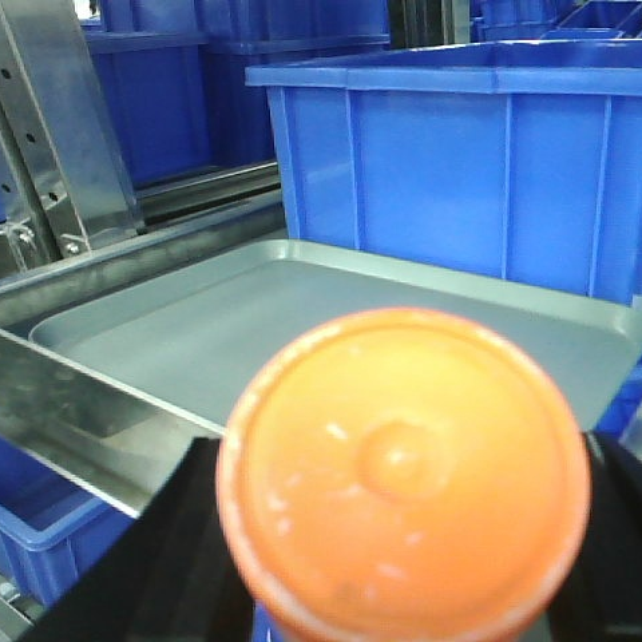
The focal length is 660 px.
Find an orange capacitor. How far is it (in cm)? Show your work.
Pixel: (404, 468)
Edge pixels: (216, 474), (590, 474)
Size in the image = 590 - 216 = 374 px
Physical size ≈ 5.1 cm
Distance from the camera = focal length * physical size / size in the image = 660 * 5.1 / 374 = 9.0 cm
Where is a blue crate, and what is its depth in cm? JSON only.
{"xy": [498, 162], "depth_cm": 47.0}
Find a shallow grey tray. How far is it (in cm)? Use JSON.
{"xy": [205, 336], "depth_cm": 45.9}
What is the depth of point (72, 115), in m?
0.544
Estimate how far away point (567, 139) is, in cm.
43.7
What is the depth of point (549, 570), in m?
0.081
